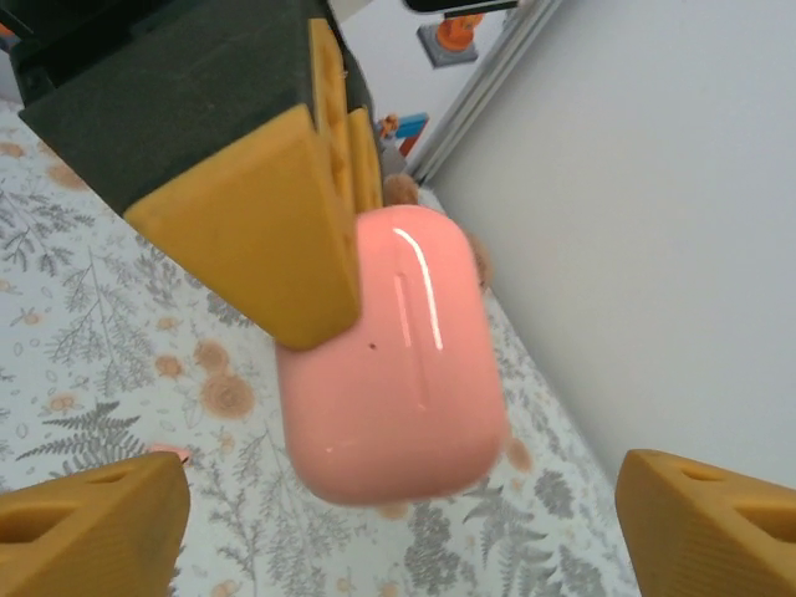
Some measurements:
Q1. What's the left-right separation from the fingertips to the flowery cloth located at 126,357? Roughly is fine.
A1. left 23 cm

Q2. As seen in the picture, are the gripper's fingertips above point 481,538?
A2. yep

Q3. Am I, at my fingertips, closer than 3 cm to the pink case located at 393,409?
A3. yep

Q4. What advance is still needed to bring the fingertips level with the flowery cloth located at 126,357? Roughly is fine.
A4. 27 cm

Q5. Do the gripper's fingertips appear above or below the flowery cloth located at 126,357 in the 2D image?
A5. below

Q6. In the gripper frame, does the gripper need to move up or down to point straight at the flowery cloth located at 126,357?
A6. down

